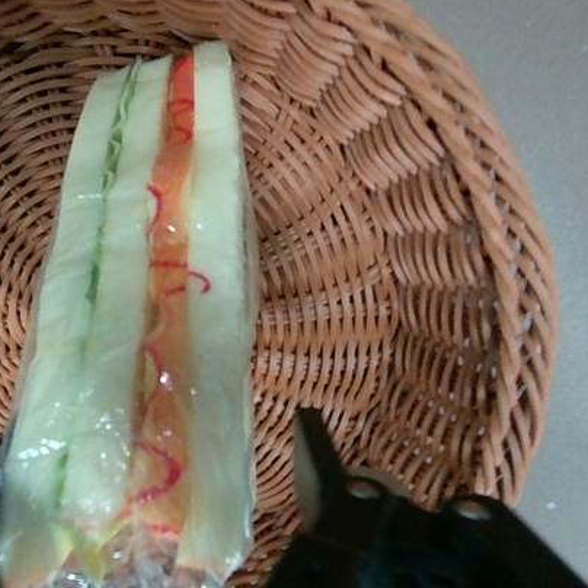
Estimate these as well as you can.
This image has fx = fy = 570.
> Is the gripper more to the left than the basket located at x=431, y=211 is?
Yes
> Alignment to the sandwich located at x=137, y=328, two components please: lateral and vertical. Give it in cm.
The move is 0.6 cm left and 4.0 cm up.
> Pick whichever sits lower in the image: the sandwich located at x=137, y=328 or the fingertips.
The fingertips are lower in the image.
